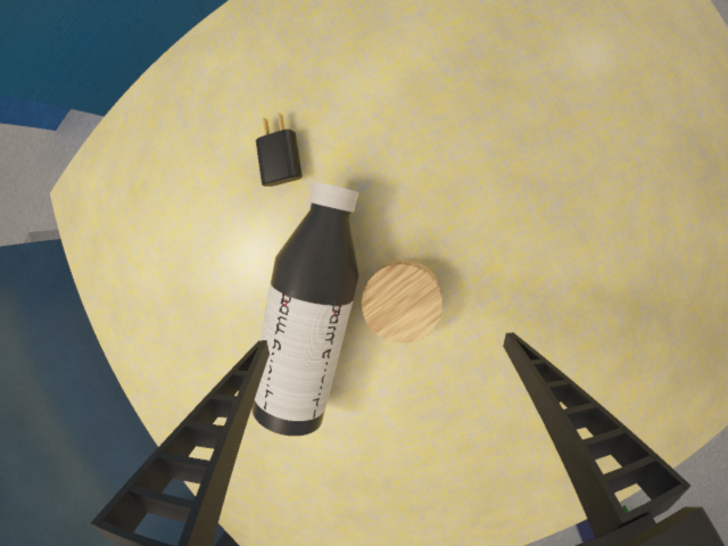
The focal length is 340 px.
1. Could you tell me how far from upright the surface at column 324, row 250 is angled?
58 deg
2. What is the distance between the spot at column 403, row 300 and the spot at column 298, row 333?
70 millimeters
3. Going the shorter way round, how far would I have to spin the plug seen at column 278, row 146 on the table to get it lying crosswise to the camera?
80 deg
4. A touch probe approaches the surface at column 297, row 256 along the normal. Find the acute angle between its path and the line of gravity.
29 deg
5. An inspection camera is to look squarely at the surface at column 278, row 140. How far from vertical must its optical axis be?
1 deg
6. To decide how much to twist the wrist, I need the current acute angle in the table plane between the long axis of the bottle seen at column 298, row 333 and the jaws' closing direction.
74 deg
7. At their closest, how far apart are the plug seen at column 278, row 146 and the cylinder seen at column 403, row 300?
87 millimeters
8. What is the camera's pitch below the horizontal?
77 deg
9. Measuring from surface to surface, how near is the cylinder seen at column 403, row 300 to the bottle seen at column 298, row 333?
5 millimeters
